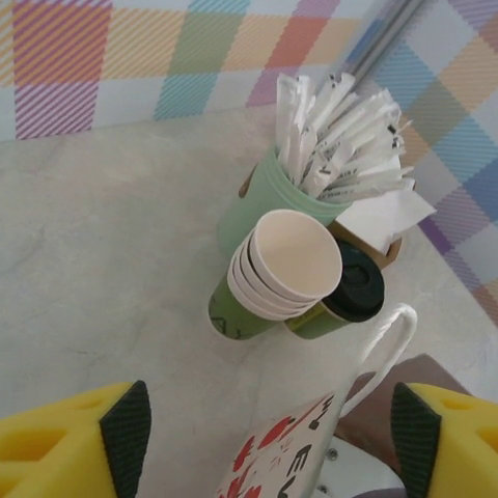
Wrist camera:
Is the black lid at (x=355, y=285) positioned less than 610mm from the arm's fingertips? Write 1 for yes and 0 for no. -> 1
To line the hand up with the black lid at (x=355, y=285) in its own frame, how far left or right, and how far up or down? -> right 89mm; down 143mm
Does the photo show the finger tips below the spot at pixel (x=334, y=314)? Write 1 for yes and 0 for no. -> 1
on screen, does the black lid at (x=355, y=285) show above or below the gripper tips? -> above
